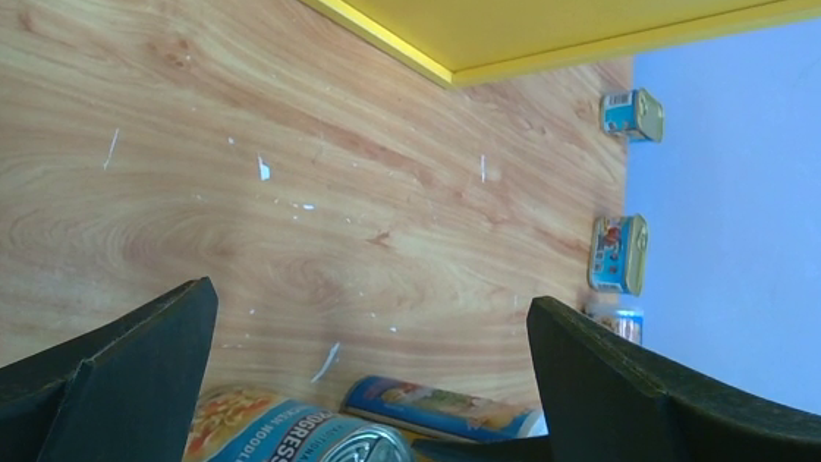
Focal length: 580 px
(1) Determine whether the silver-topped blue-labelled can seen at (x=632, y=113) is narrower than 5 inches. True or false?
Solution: True.
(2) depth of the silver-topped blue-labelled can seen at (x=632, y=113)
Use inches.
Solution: 28.4
